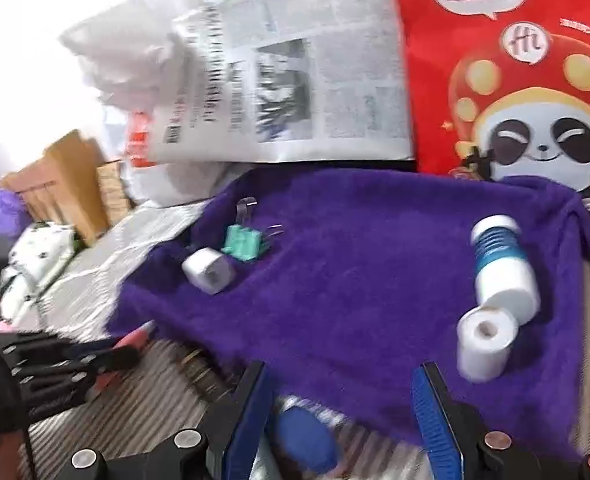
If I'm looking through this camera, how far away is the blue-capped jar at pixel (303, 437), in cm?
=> The blue-capped jar at pixel (303, 437) sits about 14.1 centimetres away.
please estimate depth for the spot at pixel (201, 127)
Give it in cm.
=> It's roughly 35.2 centimetres from the lens.
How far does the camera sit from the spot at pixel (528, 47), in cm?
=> Roughly 19.4 centimetres.
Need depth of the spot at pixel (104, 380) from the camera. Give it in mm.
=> Its depth is about 240 millimetres.
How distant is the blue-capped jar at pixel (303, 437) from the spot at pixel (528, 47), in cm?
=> About 28.9 centimetres apart.
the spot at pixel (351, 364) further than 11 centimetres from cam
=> yes
